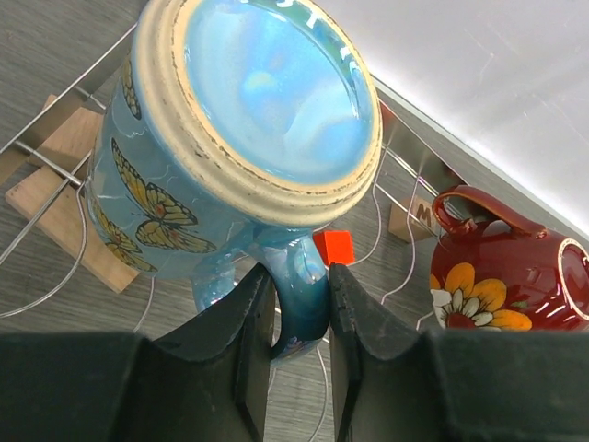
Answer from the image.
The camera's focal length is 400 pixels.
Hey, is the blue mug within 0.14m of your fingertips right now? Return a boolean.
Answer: true
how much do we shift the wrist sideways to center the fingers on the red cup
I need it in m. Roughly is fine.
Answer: right 0.14m
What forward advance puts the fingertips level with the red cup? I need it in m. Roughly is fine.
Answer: approx. 0.06m
